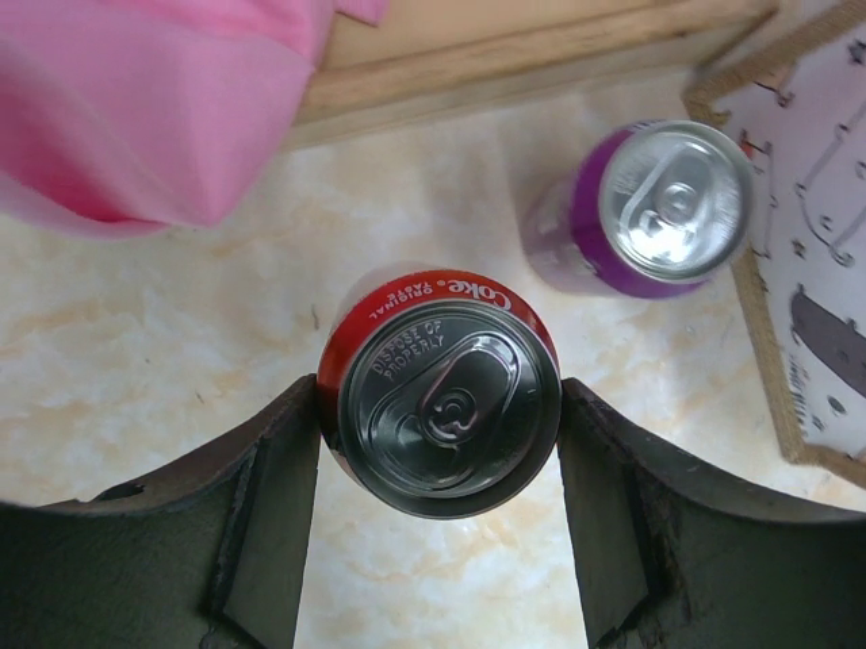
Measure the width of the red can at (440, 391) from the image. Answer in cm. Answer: 5.8
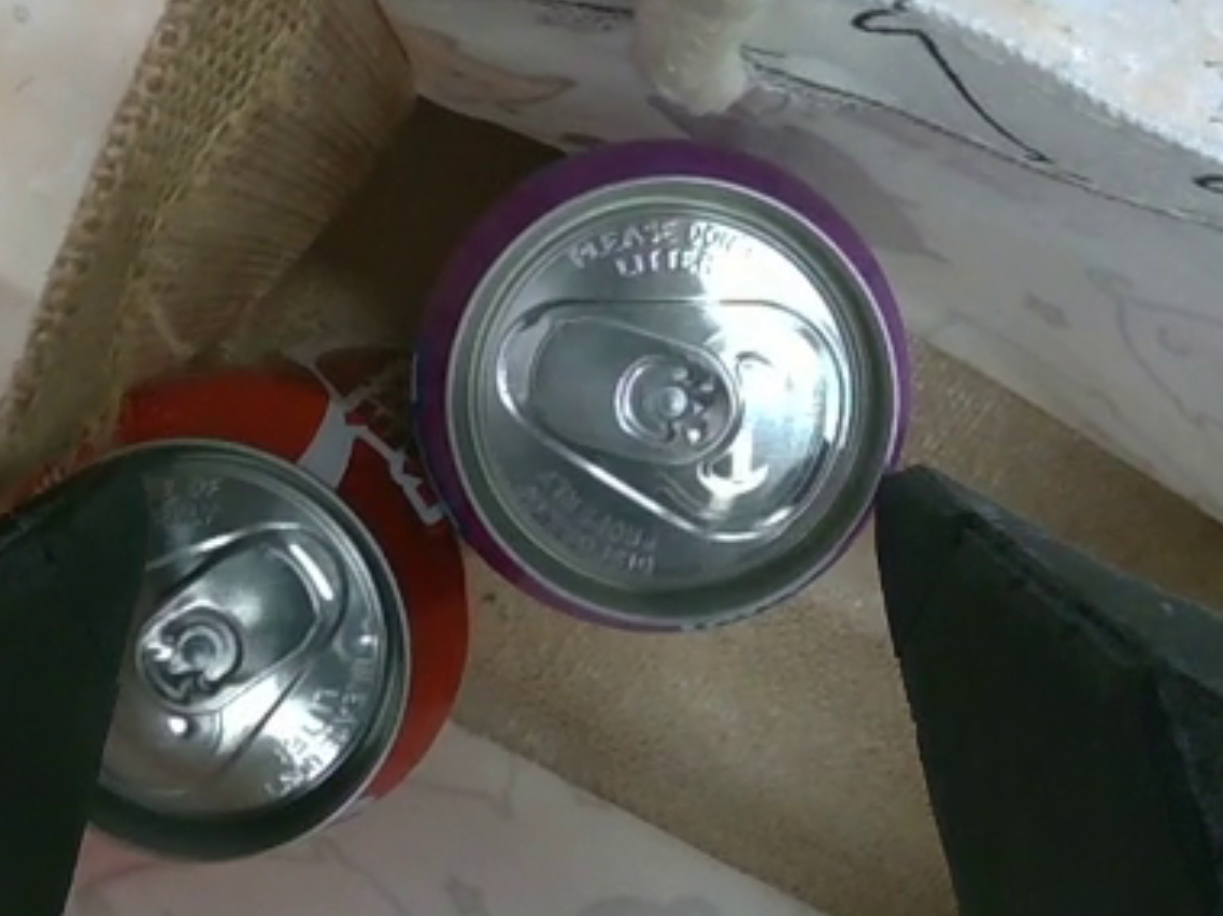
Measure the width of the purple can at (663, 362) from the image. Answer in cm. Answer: 6.0
